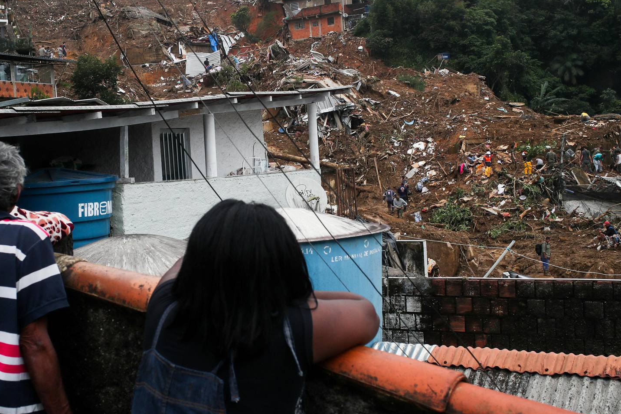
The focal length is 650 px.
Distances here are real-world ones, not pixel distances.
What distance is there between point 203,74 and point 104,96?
9.68 metres

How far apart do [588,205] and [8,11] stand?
34.6 m

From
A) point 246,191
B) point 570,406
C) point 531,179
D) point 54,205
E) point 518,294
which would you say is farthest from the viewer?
point 531,179

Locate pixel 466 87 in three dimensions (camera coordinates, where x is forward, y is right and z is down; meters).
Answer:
(34.43, 8.15, -6.26)

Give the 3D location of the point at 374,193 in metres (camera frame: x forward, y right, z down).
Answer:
(24.77, 2.42, -0.53)

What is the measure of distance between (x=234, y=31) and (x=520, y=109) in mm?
25536

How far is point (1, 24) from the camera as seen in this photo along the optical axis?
33.9 m

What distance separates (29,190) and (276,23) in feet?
145

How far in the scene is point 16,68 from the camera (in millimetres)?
25041

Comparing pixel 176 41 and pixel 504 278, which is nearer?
pixel 504 278

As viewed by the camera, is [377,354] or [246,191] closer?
[377,354]

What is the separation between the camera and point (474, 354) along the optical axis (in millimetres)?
6622

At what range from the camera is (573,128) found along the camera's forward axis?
2733 centimetres

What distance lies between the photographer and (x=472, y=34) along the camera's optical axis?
40623mm

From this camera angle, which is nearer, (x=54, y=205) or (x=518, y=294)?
(x=54, y=205)

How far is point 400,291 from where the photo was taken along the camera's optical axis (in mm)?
11145

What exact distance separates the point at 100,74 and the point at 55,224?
88.6 feet

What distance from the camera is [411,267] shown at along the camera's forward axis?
13.6 meters

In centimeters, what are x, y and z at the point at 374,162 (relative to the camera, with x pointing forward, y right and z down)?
(2645, 256, -179)

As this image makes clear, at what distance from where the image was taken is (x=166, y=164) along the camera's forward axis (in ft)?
41.1

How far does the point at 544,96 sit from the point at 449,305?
3135cm

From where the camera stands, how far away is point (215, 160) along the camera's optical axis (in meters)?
12.9

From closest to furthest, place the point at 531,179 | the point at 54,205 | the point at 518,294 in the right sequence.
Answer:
the point at 54,205, the point at 518,294, the point at 531,179
